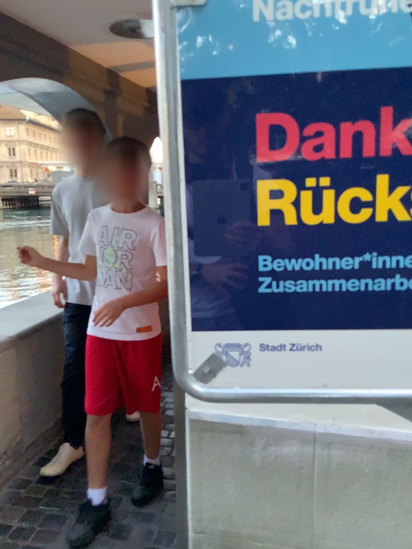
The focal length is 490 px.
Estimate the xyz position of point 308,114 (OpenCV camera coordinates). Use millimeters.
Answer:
(153, -239, 733)

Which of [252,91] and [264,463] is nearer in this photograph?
[252,91]

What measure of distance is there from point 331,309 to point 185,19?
19.4 inches

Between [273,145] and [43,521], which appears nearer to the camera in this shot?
[273,145]

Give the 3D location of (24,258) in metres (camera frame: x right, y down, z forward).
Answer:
(-0.73, -0.06, 1.99)

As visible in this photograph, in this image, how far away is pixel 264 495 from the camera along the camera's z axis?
145 centimetres

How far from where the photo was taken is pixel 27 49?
247 cm

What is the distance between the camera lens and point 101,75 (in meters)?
3.28

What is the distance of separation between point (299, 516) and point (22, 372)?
5.14 ft

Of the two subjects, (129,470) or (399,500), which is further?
(129,470)

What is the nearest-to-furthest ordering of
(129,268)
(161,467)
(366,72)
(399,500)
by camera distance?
(366,72) < (399,500) < (129,268) < (161,467)

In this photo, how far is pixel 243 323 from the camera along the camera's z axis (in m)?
0.80

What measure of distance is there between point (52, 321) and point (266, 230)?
2157mm

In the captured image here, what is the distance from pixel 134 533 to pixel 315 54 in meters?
1.90

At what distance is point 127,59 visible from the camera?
302 centimetres

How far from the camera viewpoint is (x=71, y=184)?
251cm

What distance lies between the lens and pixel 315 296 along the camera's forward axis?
30.8 inches

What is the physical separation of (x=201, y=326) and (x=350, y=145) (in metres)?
0.36

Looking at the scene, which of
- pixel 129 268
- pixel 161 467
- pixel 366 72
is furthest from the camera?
pixel 161 467

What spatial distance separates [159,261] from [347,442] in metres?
1.08

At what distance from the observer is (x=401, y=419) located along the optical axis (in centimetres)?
123

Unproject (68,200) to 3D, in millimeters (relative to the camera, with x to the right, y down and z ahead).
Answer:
(-700, -377, 2513)

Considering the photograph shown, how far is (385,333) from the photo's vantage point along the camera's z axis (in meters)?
0.78
